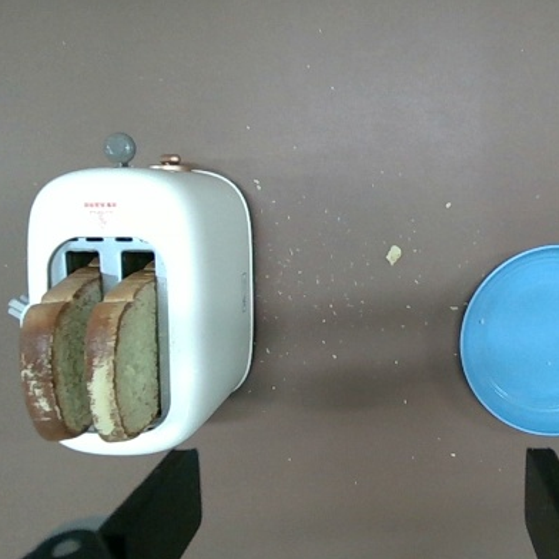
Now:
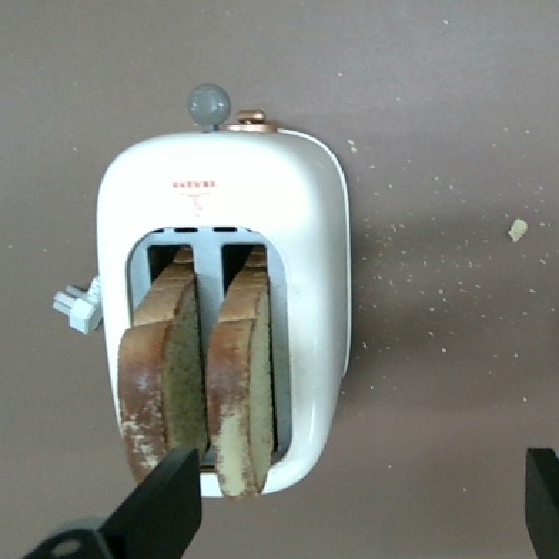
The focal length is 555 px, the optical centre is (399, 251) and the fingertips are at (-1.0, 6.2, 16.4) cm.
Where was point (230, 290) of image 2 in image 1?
[120, 282]
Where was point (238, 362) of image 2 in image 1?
[109, 328]
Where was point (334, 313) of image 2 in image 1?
[211, 306]
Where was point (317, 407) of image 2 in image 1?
[193, 381]
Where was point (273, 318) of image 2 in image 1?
[159, 309]
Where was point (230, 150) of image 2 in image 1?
[129, 180]
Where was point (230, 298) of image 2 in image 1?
[117, 288]
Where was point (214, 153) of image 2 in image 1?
[117, 181]
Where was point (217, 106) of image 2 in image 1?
[124, 149]
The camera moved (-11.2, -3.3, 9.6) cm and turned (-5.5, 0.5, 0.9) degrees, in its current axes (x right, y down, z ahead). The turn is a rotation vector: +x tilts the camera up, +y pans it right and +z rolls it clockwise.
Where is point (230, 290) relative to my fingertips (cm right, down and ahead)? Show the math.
In image 1: (120, 282)
Lens distortion: small
Corrected for the turn = (120, 282) rotated by (5.5, -0.5, -0.9) degrees = (114, 233)
Parallax in x = 114 - 230 = -116 px
Pixels from centre = 114 - 399 = -285 px
Depth = (focal length * move right - pixels from centre * move ahead) / parallax = (555 * (-11.2) - (-285) * 9.6) / (-116) = (-6216 - (-2736)) / (-116) = -3480 / (-116) = 30.0 cm
Right of the camera = (x - centre x) * depth / focal length = (230 - 399) * 30.0 / 555 = -9.1 cm
Down from the camera = (y - centre y) * depth / focal length = (290 - 251) * 30.0 / 555 = 2.1 cm
Offset = (right, down, depth) - fingertips = (-9.1, 2.1, 30.0) - (-1.0, 6.2, 16.4) = (-8.1, -4.1, 13.6) cm
Between the fingers? no
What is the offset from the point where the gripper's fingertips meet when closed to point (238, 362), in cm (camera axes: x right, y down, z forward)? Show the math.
In image 1: (109, 328)
Lens distortion: small
Corrected for the turn = (109, 328) rotated by (5.5, -0.5, -0.9) degrees = (106, 279)
Parallax in x = 106 - 238 = -132 px
Pixels from centre = 106 - 399 = -293 px
Depth = (focal length * move right - pixels from centre * move ahead) / parallax = (555 * (-11.2) - (-293) * 9.6) / (-132) = (-6216 - (-2812.8)) / (-132) = -3403.2 / (-132) = 25.8 cm
Right of the camera = (x - centre x) * depth / focal length = (238 - 399) * 25.8 / 555 = -7.5 cm
Down from the camera = (y - centre y) * depth / focal length = (362 - 251) * 25.8 / 555 = 5.2 cm
Offset = (right, down, depth) - fingertips = (-7.5, 5.2, 25.8) - (-1.0, 6.2, 16.4) = (-6.5, -1.0, 9.4) cm
Between the fingers? no
